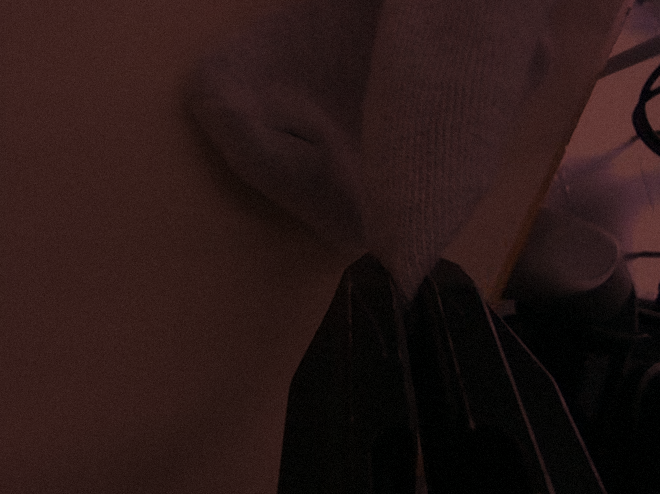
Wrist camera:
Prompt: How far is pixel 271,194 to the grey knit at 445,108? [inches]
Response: approx. 2.0 in

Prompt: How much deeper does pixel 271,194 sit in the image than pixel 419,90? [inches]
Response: approx. 1.4 in

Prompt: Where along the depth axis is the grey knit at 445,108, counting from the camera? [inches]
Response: approx. 3.4 in

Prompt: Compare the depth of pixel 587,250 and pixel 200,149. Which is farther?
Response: pixel 587,250

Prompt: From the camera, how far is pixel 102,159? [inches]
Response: approx. 4.4 in

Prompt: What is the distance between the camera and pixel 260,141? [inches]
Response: approx. 4.7 in

